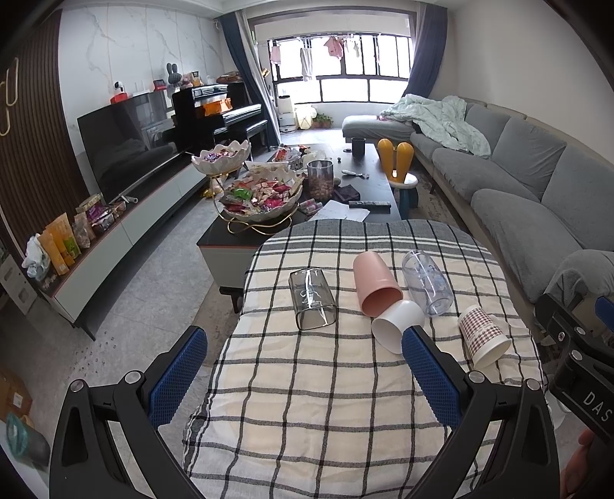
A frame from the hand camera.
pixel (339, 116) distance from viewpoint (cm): 399.4
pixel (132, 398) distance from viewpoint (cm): 5.0
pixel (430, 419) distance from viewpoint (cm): 24.1
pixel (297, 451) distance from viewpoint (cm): 23.5
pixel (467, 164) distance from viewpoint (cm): 116.4
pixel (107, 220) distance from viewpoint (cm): 104.7
